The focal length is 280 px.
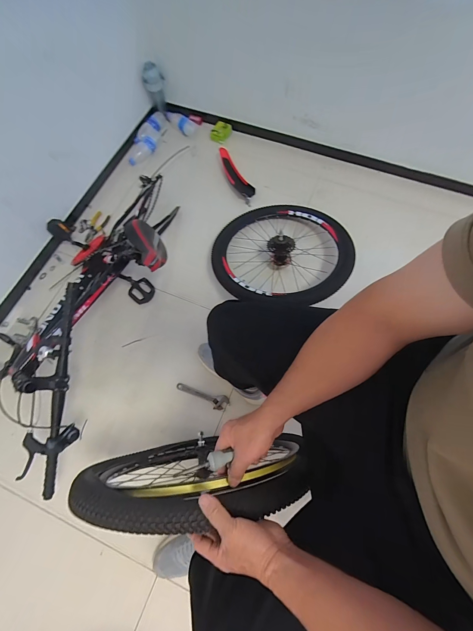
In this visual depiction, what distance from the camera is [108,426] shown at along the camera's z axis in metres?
0.926

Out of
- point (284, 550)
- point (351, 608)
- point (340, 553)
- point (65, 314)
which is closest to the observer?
point (351, 608)

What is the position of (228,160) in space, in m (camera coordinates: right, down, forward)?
(-0.035, -0.675, 1.202)

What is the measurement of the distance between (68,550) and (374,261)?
1.541m

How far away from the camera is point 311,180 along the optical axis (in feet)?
4.106

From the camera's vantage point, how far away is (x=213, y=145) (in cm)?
118.8

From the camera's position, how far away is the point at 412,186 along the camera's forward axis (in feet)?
3.533

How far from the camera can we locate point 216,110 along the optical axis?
1.181 metres

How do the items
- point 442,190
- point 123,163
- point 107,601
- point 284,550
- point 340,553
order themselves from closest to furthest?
1. point 284,550
2. point 340,553
3. point 107,601
4. point 442,190
5. point 123,163

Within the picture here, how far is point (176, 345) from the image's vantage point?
98.5cm

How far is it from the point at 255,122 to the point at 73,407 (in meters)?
1.327

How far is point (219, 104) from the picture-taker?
3.724ft

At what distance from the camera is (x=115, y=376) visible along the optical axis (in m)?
0.991

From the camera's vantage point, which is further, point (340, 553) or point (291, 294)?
point (291, 294)

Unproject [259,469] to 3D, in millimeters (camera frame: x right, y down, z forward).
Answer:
(42, 273, 492)

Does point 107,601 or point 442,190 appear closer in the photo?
point 107,601

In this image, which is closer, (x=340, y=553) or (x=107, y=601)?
(x=340, y=553)

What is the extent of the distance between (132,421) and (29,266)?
712mm

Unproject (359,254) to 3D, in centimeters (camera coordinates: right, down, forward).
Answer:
(56.9, -28.2, 127.9)

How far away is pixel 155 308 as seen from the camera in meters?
1.065

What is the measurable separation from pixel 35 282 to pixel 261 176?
0.994m

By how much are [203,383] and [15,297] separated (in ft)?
2.598

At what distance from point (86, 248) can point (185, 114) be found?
29.84 inches
